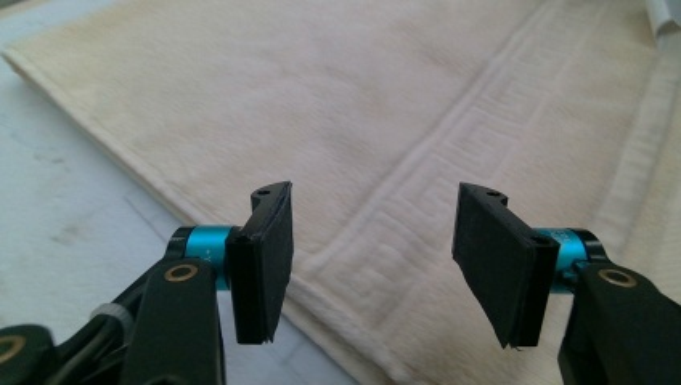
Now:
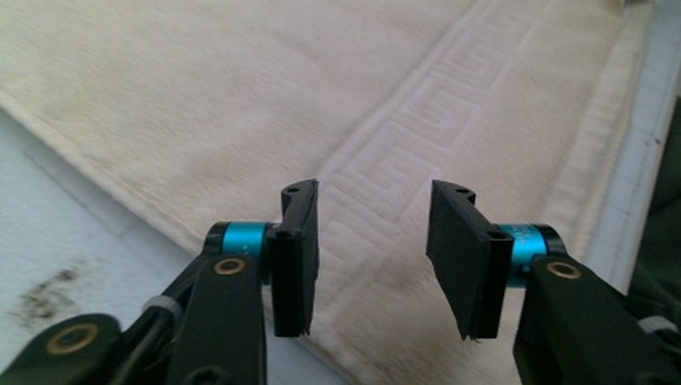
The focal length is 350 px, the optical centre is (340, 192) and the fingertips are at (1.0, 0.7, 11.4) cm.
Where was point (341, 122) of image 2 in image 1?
[389, 153]
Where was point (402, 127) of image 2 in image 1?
[444, 160]
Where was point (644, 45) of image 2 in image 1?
out of view
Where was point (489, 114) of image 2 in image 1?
[527, 147]
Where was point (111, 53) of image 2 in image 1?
[188, 95]
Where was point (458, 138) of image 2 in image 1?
[498, 170]
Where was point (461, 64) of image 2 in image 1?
[499, 100]
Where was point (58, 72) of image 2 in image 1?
[144, 112]
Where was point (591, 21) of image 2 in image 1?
[625, 54]
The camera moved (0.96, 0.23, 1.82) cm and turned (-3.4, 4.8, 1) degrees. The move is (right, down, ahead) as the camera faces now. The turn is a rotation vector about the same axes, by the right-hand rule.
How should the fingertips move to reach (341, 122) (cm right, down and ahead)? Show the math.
Same point in image 1: (389, 153)
Lens distortion: small
With the camera's turn undone = (389, 153) rotated by (3.4, -4.8, -1) degrees = (359, 132)
Disparity in x = 359 - 341 = 18 px
Pixels from centre = 359 - 340 = 19 px
Depth = (focal length * move right - pixels from centre * move ahead) / disparity = (350 * 0.96 - 19 * 1.82) / 18 = (336 - 34.58) / 18 = 301.42 / 18 = 16.7 cm
Right of the camera = (x - centre x) * depth / focal length = (341 - 340) * 16.7 / 350 = 0.0 cm
Down from the camera = (y - centre y) * depth / focal length = (122 - 192) * 16.7 / 350 = -3.3 cm
From the fingertips = (right, down, depth) - fingertips = (0.0, -3.3, 16.7) - (1.0, 0.7, 11.4) = (-1.0, -4.0, 5.3) cm
Between the fingers? no
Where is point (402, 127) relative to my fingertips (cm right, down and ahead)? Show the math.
Same point in image 1: (444, 160)
Lens distortion: small
With the camera's turn undone = (444, 160) rotated by (3.4, -4.8, -1) degrees = (413, 138)
Disparity in x = 413 - 402 = 11 px
Pixels from centre = 413 - 340 = 73 px
Depth = (focal length * move right - pixels from centre * move ahead) / disparity = (350 * 0.96 - 73 * 1.82) / 11 = (336 - 132.86) / 11 = 203.14 / 11 = 18.5 cm
Right of the camera = (x - centre x) * depth / focal length = (402 - 340) * 18.5 / 350 = 3.3 cm
Down from the camera = (y - centre y) * depth / focal length = (127 - 192) * 18.5 / 350 = -3.4 cm
From the fingertips = (right, down, depth) - fingertips = (3.3, -3.4, 18.5) - (1.0, 0.7, 11.4) = (2.3, -4.1, 7.1) cm
Between the fingers? no
